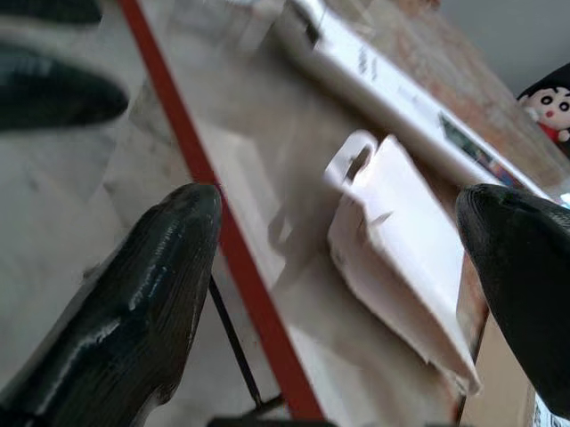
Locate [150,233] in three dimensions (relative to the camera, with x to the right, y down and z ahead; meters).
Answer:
(-0.025, 0.004, 0.068)

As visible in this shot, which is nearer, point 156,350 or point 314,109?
point 156,350

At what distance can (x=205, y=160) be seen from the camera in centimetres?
14.5

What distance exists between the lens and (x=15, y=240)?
0.795m

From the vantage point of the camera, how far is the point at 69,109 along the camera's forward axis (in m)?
0.122

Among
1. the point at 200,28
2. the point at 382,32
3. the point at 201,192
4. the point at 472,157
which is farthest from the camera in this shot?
the point at 382,32

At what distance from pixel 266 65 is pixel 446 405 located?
0.186 metres

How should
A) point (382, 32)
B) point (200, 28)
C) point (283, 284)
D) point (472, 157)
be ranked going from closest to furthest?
point (283, 284)
point (200, 28)
point (472, 157)
point (382, 32)

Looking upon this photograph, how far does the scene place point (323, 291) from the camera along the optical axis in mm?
144

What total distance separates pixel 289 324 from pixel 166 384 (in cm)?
6.4

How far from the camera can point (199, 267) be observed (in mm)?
77

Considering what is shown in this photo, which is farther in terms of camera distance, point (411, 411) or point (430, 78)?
point (430, 78)

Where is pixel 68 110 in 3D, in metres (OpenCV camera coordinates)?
(-0.074, -0.034, 0.122)

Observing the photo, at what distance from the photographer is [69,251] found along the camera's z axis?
0.828 m

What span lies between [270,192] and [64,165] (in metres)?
0.925

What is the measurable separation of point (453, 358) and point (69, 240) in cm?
89.8

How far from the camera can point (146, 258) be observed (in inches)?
2.46

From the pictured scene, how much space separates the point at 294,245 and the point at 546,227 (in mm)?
92

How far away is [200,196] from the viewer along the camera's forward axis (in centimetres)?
8.9

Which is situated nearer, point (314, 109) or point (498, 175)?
point (314, 109)

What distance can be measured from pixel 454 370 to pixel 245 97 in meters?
0.152

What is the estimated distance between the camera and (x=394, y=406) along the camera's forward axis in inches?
5.36

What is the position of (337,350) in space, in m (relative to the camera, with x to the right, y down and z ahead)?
(0.019, 0.051, 0.134)
